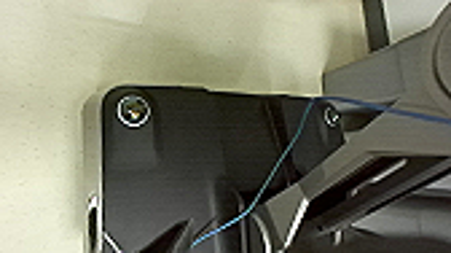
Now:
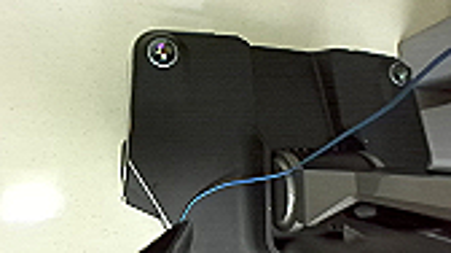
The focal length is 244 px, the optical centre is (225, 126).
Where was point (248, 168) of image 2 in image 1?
[222, 219]
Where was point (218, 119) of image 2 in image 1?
[192, 175]
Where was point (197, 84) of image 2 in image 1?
[169, 141]
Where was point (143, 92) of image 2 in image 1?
[114, 154]
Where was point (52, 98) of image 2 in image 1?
out of view
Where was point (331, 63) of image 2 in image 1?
[282, 109]
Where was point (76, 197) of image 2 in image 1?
out of view
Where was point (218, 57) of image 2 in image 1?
[188, 111]
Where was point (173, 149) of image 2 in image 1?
[150, 211]
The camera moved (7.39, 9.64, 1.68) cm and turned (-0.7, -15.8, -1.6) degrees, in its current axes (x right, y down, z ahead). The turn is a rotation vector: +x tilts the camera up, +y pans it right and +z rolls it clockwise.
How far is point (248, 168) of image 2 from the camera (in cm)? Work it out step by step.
Same point in image 1: (222, 219)
Lens distortion: small
Without the rotation = (222, 219) rotated by (0.7, 15.8, 1.6) degrees = (288, 220)
Disparity in y = 220 - 168 = 52 px
Pixels from centre = 220 - 126 = 94 px
Depth = (focal length · move down - pixels from centre · move ahead) / disparity = (244 · 9.64 - 94 · 1.68) / 52 = (2352.16 - 157.92) / 52 = 2194.24 / 52 = 42.2 cm
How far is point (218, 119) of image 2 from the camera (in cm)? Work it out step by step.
Same point in image 1: (192, 175)
Lens distortion: small
Without the rotation = (192, 175) rotated by (0.7, 15.8, 1.6) degrees = (258, 172)
Disparity in y = 172 - 119 = 53 px
Pixels from centre = 172 - 126 = 46 px
Depth = (focal length · move down - pixels from centre · move ahead) / disparity = (244 · 9.64 - 46 · 1.68) / 53 = (2352.16 - 77.28) / 53 = 2274.88 / 53 = 42.9 cm
